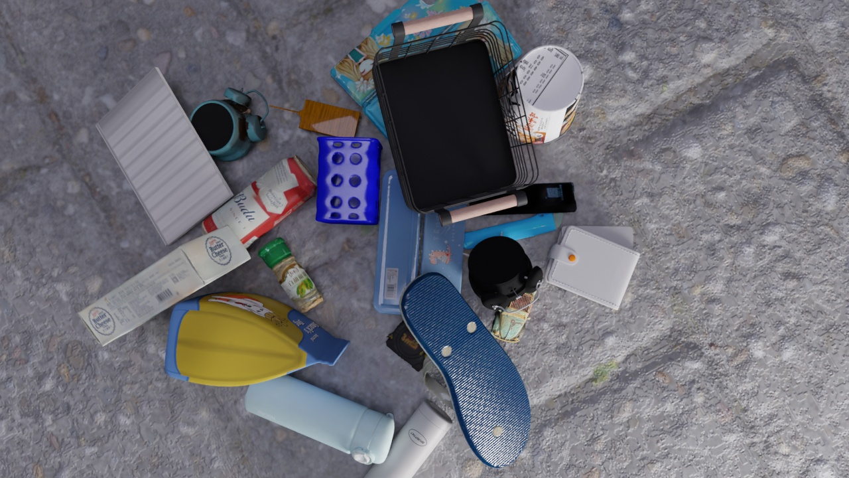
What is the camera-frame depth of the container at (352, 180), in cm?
84.7
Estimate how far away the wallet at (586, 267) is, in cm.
85.6
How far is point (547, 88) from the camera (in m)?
0.76
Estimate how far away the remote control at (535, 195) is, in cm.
86.2
